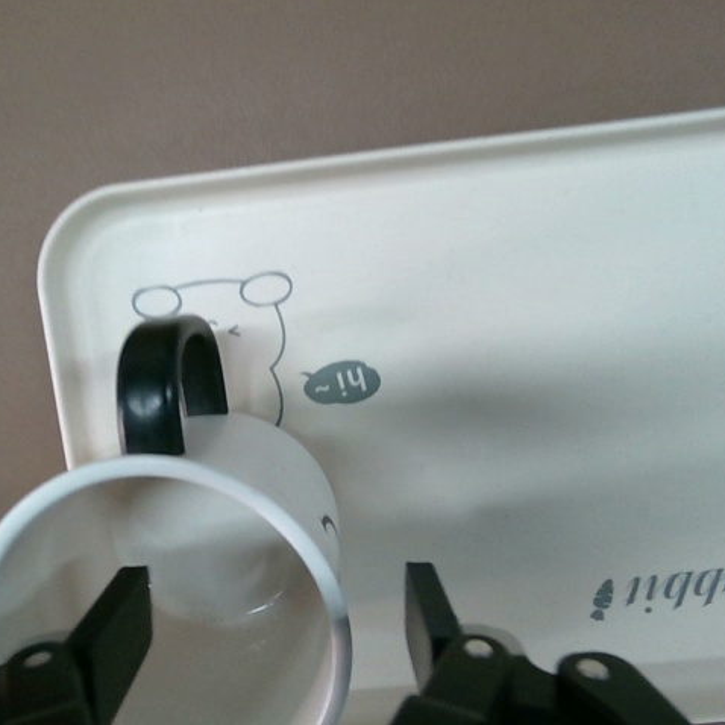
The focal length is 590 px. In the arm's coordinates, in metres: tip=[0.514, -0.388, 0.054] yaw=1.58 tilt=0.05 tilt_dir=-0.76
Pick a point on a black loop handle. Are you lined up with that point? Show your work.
Black loop handle: at (170, 372)
Spot straight below the gripper: (295, 508)
Error right in the image ~ -0.025 m
Error up in the image ~ 0.063 m
Image right, in the arm's axes = (cos(yaw), sin(yaw)) = (cos(1.58), sin(1.58)) = (-0.009, 1.000)
Image up, in the arm's axes = (-sin(yaw), cos(yaw)) = (-1.000, -0.009)
Move = error right * image right + error up * image up = -0.025 * (-0.009, 1.000) + 0.063 * (-1.000, -0.009) = (-0.063, -0.026) m
New position = tip + move = (0.514, -0.388) + (-0.063, -0.026) = (0.451, -0.414) m
Distance to move = sqrt((-0.063)**2 + (-0.026)**2) = 0.068 m
Lined up (within 0.02 m)? 0.068 >= 0.02, so no
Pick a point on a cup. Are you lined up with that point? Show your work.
Cup: at (247, 595)
Spot straight below the gripper: (295, 508)
Error right in the image ~ -0.016 m
Error up in the image ~ -0.026 m
Image right, in the arm's axes = (cos(yaw), sin(yaw)) = (cos(1.58), sin(1.58)) = (-0.009, 1.000)
Image up, in the arm's axes = (-sin(yaw), cos(yaw)) = (-1.000, -0.009)
Move = error right * image right + error up * image up = -0.016 * (-0.009, 1.000) + (-0.026) * (-1.000, -0.009) = (0.026, -0.016) m
New position = tip + move = (0.514, -0.388) + (0.026, -0.016) = (0.540, -0.404) m
Distance to move = sqrt(0.026**2 + (-0.016)**2) = 0.031 m
Lined up (within 0.02 m)? 0.031 >= 0.02, so no
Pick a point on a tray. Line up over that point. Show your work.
Tray: at (525, 338)
Spot straight below the gripper: (295, 508)
Error right in the image ~ 0.088 m
Error up in the image ~ 0.064 m
Image right, in the arm's axes = (cos(yaw), sin(yaw)) = (cos(1.58), sin(1.58)) = (-0.009, 1.000)
Image up, in the arm's axes = (-sin(yaw), cos(yaw)) = (-1.000, -0.009)
Move = error right * image right + error up * image up = 0.088 * (-0.009, 1.000) + 0.064 * (-1.000, -0.009) = (-0.065, 0.087) m
New position = tip + move = (0.514, -0.388) + (-0.065, 0.087) = (0.449, -0.301) m
Distance to move = sqrt((-0.065)**2 + 0.087**2) = 0.109 m
Lined up already (within 0.02 m)? 0.109 >= 0.02, so no
